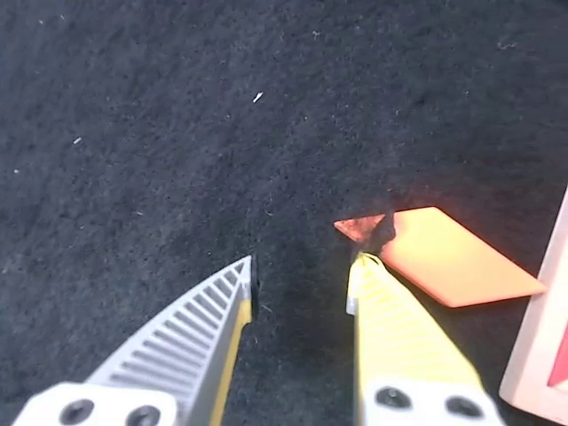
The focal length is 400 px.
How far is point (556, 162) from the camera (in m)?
0.14
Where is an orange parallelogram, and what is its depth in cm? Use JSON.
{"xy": [449, 256], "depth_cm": 14.0}
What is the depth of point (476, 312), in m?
0.14
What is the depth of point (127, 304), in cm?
14.2
